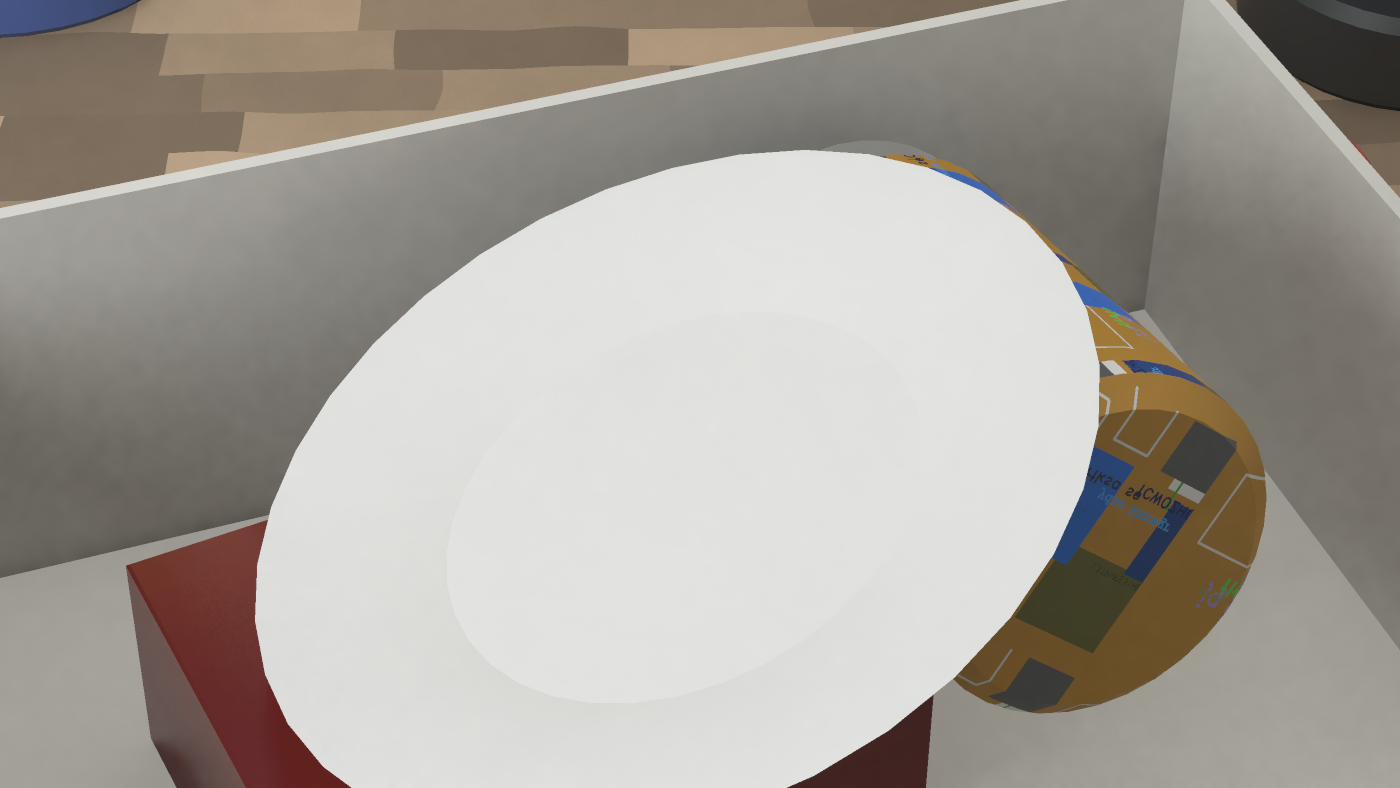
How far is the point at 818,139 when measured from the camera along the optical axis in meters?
0.866

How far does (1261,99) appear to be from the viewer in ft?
2.790

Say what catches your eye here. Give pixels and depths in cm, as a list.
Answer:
- plate [682,484]: 73.2 cm

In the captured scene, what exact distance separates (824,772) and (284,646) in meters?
0.133

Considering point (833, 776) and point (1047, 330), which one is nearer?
point (1047, 330)

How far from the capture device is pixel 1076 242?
0.925 meters

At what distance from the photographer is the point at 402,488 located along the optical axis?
75.6 centimetres

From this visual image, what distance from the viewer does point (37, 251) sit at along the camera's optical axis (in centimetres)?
79.8

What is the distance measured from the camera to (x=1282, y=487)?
2.921ft

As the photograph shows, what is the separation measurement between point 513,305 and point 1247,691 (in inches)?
8.55

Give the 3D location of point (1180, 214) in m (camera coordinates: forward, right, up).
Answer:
(0.914, 0.136, 0.051)

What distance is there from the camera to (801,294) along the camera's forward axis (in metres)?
0.758

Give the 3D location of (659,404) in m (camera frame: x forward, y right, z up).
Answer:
(0.753, -0.009, -0.002)

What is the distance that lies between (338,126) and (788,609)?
1.237ft

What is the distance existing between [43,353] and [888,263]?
0.223 m

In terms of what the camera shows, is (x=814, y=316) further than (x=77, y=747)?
No

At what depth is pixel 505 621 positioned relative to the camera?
0.723 m

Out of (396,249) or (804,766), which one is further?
(396,249)
